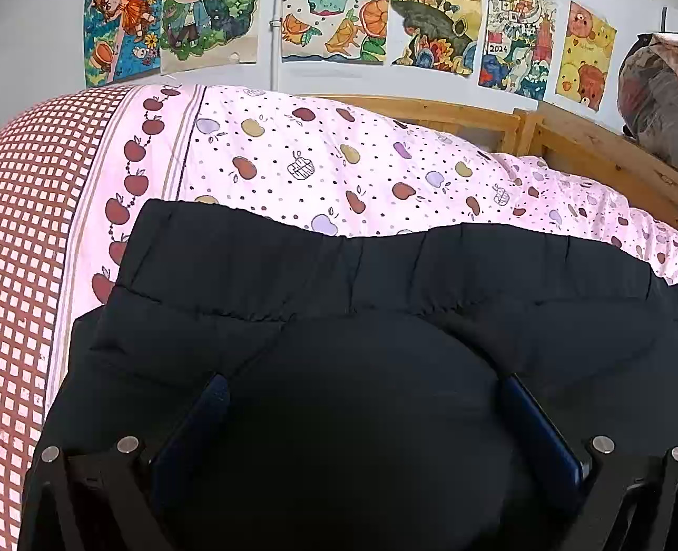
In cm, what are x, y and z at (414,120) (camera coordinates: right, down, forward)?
(18.7, -39.9, 75.2)

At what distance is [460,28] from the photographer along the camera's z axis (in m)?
0.636

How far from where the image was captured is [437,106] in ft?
2.426

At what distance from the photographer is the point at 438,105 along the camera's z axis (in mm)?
739

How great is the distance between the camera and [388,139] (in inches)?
11.21

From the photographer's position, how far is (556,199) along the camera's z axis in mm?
309

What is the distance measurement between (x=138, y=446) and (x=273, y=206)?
180 mm

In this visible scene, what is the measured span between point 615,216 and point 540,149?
0.565 meters

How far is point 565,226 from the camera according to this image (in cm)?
28.4

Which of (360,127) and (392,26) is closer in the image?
(360,127)

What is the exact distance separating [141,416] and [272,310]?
0.248 feet

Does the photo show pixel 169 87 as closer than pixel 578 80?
Yes

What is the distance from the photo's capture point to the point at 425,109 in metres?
0.741

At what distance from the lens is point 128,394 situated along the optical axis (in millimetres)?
103

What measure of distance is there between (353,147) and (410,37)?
65.1 cm

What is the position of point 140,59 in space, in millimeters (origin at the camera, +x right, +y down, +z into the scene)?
(-519, -547, 575)

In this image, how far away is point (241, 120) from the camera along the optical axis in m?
0.236

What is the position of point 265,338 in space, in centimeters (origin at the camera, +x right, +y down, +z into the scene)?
(-3.2, 2.7, 14.0)

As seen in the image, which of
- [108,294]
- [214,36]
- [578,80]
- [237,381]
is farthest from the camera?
[578,80]

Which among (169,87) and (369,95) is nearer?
(169,87)

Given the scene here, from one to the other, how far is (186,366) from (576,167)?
89.8 centimetres

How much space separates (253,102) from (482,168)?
0.760 feet

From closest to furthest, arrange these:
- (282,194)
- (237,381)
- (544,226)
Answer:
1. (237,381)
2. (282,194)
3. (544,226)
